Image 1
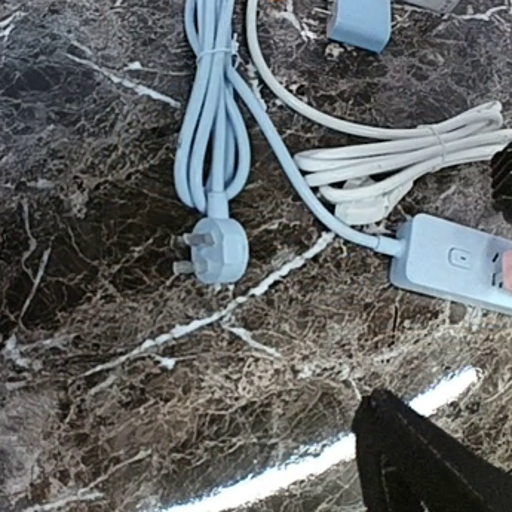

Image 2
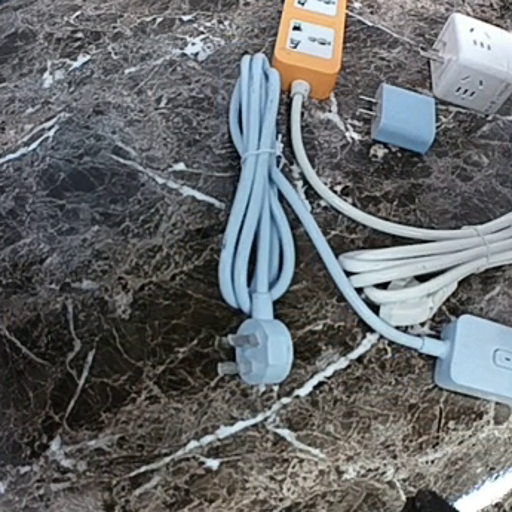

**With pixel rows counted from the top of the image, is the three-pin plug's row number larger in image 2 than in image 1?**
Yes

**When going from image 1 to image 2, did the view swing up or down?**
Up

